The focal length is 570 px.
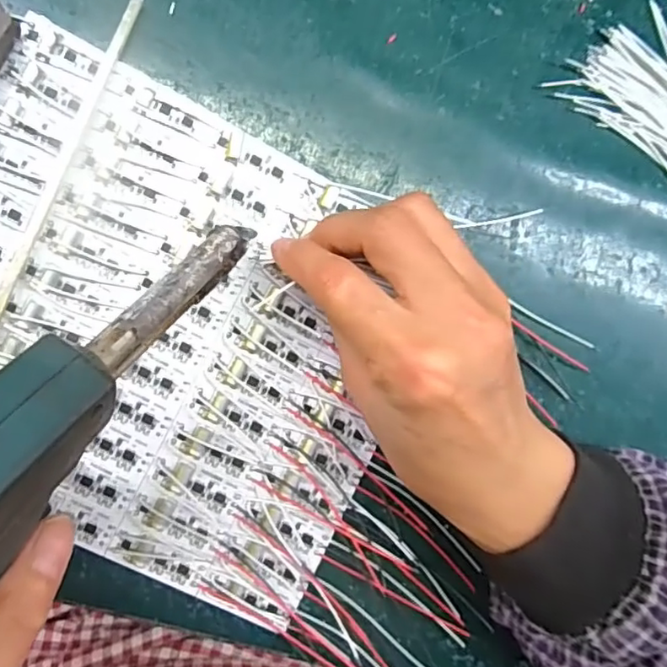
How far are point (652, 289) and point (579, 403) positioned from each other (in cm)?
6.9

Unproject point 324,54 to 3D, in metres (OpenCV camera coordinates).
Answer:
(-0.005, -0.130, 0.253)

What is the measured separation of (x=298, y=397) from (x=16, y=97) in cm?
18.2

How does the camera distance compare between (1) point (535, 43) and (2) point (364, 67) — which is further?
(1) point (535, 43)

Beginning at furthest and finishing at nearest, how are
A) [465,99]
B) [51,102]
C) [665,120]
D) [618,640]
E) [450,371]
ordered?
[665,120] → [465,99] → [618,640] → [51,102] → [450,371]

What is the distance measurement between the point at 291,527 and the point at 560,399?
0.148 metres

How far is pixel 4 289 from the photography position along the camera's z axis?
215mm

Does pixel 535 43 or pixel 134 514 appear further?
pixel 535 43

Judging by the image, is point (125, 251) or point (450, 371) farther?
point (125, 251)

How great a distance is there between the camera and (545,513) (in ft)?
0.789

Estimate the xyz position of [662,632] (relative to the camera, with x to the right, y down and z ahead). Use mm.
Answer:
(110, 101, 242)

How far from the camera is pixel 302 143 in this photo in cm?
25.6

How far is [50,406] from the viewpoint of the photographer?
14.1 cm

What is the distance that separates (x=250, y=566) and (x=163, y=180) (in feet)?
0.591

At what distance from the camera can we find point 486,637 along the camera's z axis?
1.065ft

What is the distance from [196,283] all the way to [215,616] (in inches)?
6.67

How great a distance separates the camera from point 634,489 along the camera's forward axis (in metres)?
0.267

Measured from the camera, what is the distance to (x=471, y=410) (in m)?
0.207

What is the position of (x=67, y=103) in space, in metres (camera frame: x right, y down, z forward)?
(-0.115, -0.099, 0.219)

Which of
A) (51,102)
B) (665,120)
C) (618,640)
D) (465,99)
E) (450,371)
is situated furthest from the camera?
(665,120)

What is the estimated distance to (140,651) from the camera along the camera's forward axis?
0.336 metres

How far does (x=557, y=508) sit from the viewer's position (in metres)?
0.242
